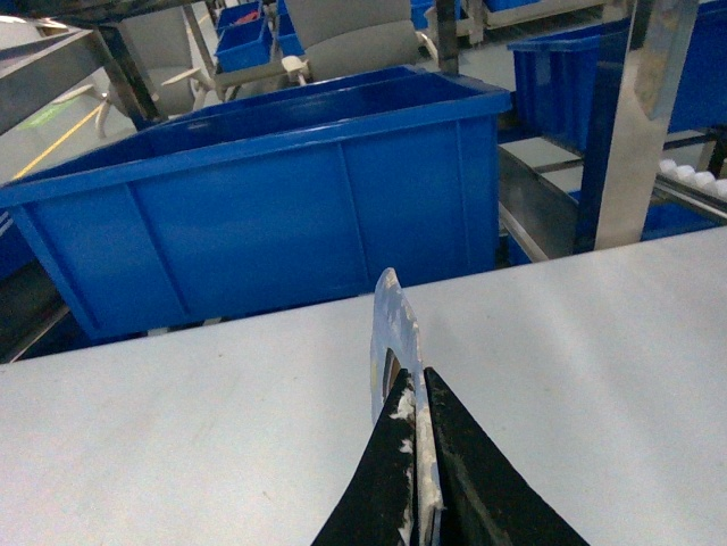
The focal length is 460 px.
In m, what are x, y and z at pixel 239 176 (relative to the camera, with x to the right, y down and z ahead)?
(-0.121, -0.093, 0.397)

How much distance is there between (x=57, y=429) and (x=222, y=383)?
0.130 metres

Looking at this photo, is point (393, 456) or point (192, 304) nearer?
point (393, 456)

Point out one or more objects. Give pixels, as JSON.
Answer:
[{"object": "flower bag", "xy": [391, 331]}]

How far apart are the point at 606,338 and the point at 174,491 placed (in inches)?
11.89

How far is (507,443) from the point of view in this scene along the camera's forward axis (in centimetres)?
26.9

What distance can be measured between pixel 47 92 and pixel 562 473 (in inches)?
35.93

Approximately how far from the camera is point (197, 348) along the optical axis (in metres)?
0.383

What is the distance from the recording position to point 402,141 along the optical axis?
388mm

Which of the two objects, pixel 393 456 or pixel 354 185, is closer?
pixel 393 456

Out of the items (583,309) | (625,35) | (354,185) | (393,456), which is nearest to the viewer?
(393,456)

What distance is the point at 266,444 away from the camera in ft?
0.984

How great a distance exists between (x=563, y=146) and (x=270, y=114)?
20.20 inches

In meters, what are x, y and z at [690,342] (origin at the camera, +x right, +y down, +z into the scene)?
(0.206, 0.040, 0.301)

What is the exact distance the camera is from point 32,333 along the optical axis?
56.0 cm

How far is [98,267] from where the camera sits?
43.9 cm

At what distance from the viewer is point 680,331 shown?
1.014 feet

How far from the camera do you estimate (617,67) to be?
0.297m
